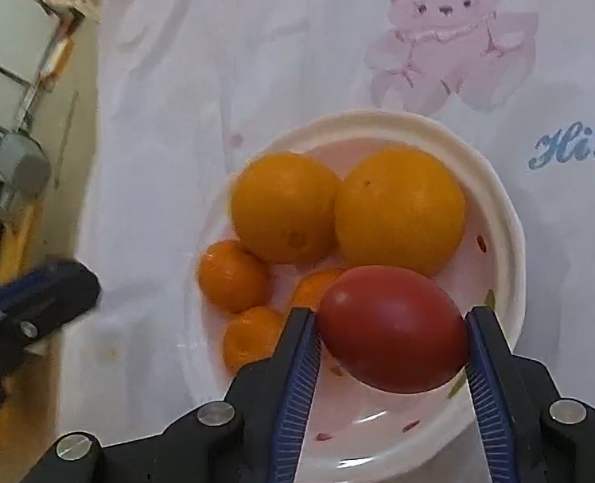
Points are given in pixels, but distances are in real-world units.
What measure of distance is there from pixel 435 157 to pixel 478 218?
0.124 ft

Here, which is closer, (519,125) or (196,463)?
(196,463)

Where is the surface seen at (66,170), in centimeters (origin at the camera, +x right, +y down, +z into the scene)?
(-86.6, -23.9, 166.6)

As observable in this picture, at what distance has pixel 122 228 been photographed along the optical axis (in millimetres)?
344

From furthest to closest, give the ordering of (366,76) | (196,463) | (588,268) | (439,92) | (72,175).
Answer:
(72,175)
(366,76)
(439,92)
(588,268)
(196,463)

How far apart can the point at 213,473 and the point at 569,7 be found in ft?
0.879

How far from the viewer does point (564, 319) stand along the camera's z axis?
179 millimetres

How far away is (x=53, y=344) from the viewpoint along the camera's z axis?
1390 mm

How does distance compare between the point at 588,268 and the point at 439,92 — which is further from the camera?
the point at 439,92

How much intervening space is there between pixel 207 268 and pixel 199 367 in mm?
57

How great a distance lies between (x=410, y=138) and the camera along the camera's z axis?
0.793ft

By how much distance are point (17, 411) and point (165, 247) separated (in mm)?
1529

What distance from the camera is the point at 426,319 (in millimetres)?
107

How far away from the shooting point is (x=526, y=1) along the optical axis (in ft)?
0.763

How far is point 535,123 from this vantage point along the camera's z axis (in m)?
0.213

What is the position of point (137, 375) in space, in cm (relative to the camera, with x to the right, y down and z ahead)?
(-10.8, 8.8, 30.4)

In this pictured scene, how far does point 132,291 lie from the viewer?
326 millimetres

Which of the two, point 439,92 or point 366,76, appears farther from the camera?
point 366,76

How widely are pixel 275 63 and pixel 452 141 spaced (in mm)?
158

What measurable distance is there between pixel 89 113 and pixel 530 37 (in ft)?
5.809

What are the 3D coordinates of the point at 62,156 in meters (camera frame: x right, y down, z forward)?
(-0.921, -0.302, 1.727)

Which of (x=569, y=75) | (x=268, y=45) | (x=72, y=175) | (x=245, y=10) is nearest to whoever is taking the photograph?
(x=569, y=75)

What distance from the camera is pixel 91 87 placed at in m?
1.776
